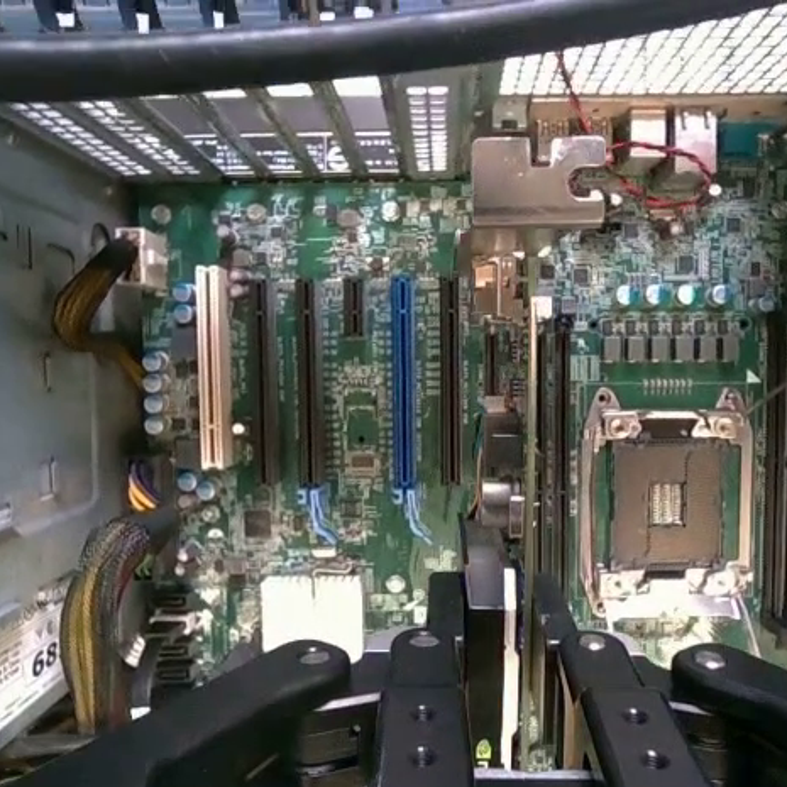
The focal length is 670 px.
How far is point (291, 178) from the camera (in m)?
0.289
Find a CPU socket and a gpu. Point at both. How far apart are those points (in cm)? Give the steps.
CPU socket: at (674, 501), depth: about 29.5 cm
Gpu: at (510, 481), depth: about 15.4 cm
Difference in the image plane: about 9.0 cm
Depth difference = 29.5 - 15.4 = 14.1 cm
Distance = sqrt(difference in the image plane^2 + depth difference^2) = sqrt(9.0^2 + 14.1^2) = 16.7 cm
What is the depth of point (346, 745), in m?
0.099
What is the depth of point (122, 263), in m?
0.233
